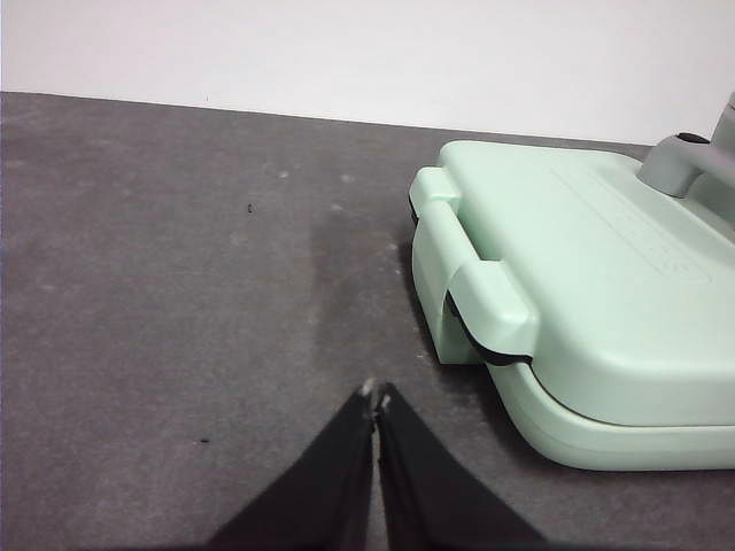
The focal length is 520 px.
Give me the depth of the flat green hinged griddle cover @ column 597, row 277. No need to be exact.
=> About 245 mm.
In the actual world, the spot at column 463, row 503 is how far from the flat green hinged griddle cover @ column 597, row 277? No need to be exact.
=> Around 197 mm, point to point.
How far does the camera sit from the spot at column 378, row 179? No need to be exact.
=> The camera is 539 mm from the spot at column 378, row 179.
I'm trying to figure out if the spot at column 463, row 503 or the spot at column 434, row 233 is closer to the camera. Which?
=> Looks like the spot at column 463, row 503.
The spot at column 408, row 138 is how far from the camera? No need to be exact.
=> It's 665 mm away.
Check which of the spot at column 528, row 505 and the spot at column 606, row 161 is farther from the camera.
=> The spot at column 606, row 161.
